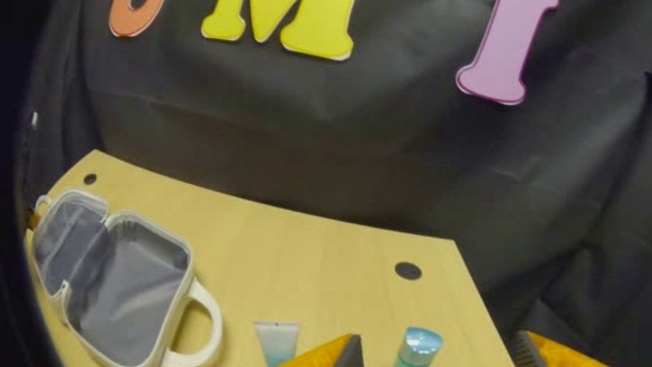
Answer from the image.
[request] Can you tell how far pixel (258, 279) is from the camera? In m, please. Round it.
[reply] about 0.57 m
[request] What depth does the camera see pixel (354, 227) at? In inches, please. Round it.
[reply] about 30 in
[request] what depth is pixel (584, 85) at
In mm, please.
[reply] about 599 mm
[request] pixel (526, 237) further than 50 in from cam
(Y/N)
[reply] N
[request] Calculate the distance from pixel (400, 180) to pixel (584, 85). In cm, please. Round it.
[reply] about 49 cm
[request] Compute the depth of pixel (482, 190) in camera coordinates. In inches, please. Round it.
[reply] about 29 in
